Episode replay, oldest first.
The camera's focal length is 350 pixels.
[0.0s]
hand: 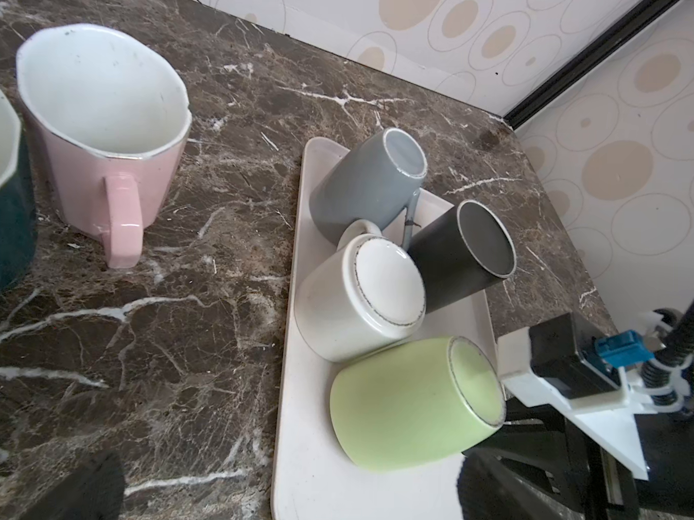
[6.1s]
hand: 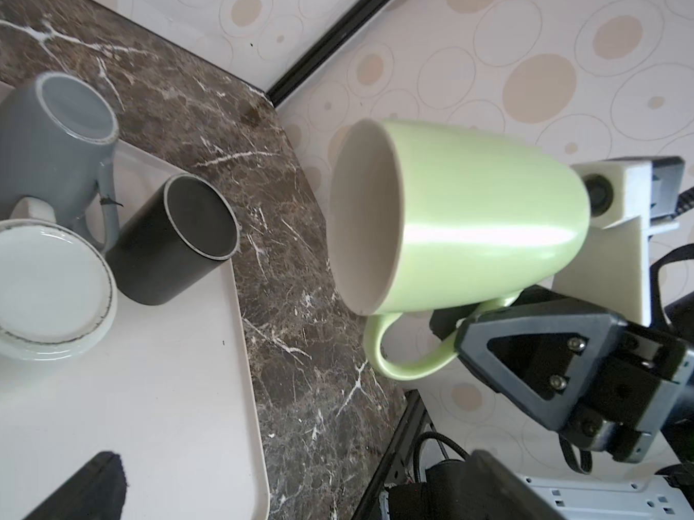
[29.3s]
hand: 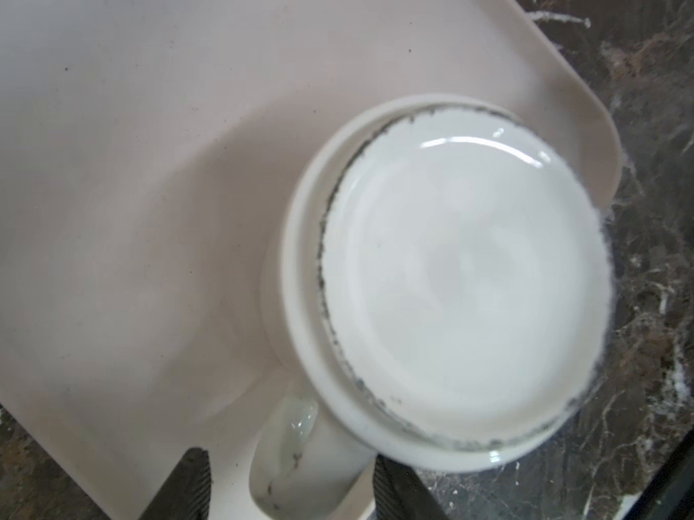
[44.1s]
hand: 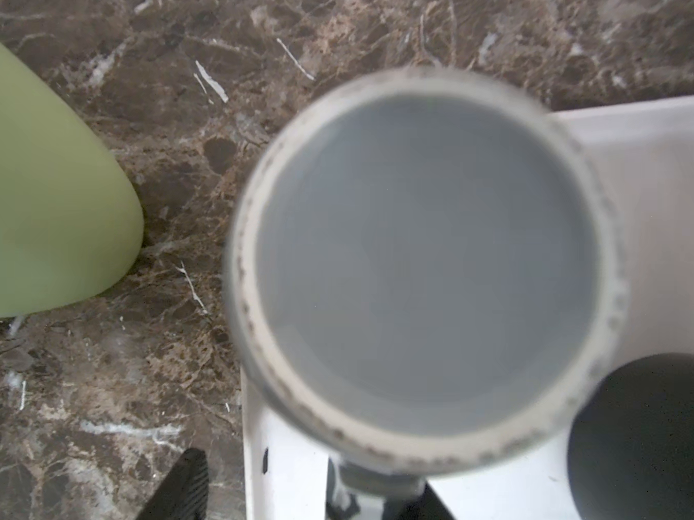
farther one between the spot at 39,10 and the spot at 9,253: the spot at 39,10
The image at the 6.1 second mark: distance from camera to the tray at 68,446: 208 millimeters
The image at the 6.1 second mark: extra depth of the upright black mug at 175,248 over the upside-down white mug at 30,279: 93 millimeters
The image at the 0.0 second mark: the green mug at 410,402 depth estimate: 239 millimeters
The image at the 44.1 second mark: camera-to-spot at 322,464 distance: 139 millimeters
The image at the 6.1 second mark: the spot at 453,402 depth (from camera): 779 millimeters
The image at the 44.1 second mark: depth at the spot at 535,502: 144 millimeters
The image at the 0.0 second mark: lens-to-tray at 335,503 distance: 259 millimeters
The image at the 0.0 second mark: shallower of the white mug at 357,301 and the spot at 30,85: the spot at 30,85
